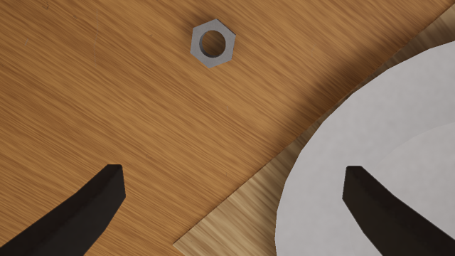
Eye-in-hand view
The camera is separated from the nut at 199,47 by 19 centimeters.
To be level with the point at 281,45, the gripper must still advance 12 centimeters.
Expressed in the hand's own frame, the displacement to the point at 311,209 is 6 centimeters to the right, 7 centimeters down and 10 centimeters forward.
